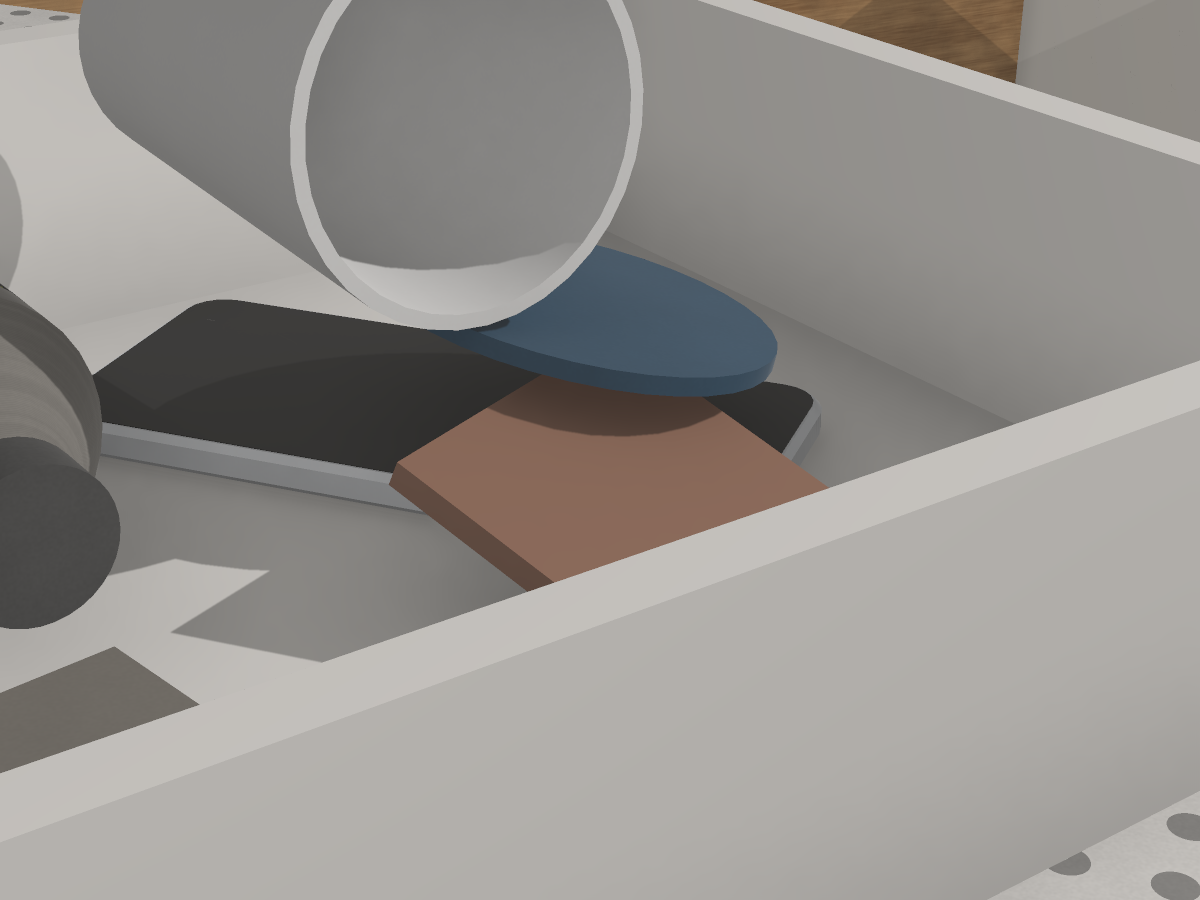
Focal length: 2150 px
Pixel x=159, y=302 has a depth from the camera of 54.0 centimetres.
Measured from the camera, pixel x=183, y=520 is 43.7 centimetres away.
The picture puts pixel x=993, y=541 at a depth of 30.2 centimetres.
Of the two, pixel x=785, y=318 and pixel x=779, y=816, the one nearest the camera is pixel x=779, y=816.
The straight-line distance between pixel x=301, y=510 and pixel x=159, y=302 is 12.1 centimetres.
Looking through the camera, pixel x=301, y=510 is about 44.2 centimetres away.
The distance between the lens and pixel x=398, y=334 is 50.6 centimetres.
